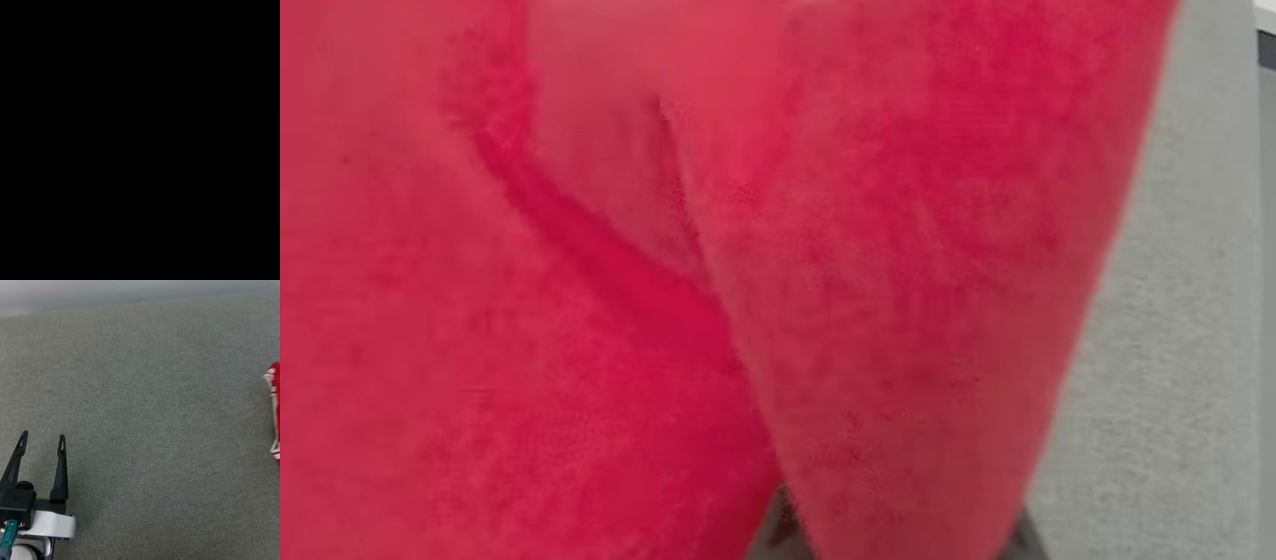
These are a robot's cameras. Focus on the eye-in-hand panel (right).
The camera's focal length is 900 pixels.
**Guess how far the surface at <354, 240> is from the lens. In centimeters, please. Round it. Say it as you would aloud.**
eighteen centimetres

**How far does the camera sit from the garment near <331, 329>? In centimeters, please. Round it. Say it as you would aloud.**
eighteen centimetres

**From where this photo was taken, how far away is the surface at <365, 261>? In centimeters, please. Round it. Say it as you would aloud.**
eighteen centimetres

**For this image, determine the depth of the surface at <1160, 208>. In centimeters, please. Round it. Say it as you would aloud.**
twenty-six centimetres

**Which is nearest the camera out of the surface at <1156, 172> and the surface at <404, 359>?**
the surface at <404, 359>

